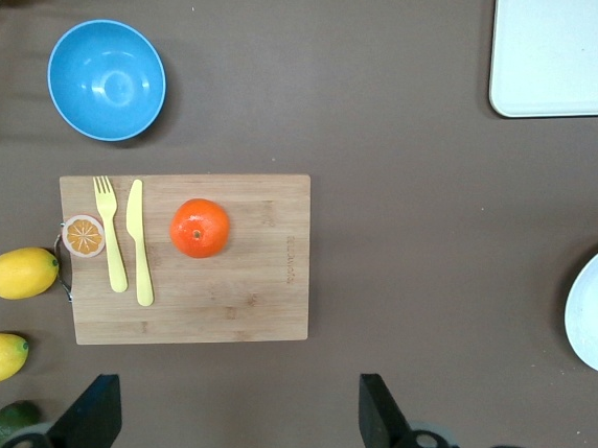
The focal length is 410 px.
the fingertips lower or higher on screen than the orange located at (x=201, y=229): lower
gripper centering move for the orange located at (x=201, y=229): left by 7.0cm, up by 3.4cm
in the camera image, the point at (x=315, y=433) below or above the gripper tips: below
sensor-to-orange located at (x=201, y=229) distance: 49.4cm
